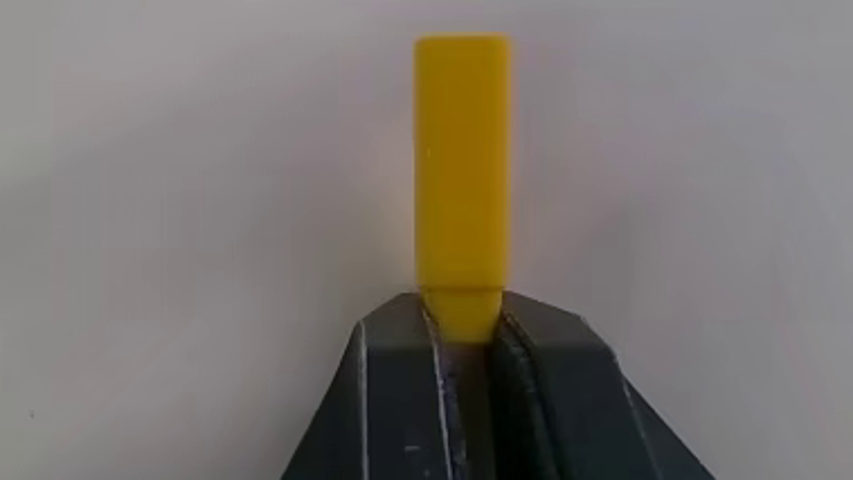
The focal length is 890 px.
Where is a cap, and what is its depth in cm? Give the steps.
Pixel: (462, 174)
Endpoints: (462, 34), (462, 341)
Size in pixels = 341 - 34 = 307 px
Real size ~ 3.1 cm
Depth = focal length * real size / size in pixels = 890 * 3.1 / 307 = 9.0 cm
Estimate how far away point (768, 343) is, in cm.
10.3
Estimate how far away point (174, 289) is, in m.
0.11
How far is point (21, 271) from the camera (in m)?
0.11
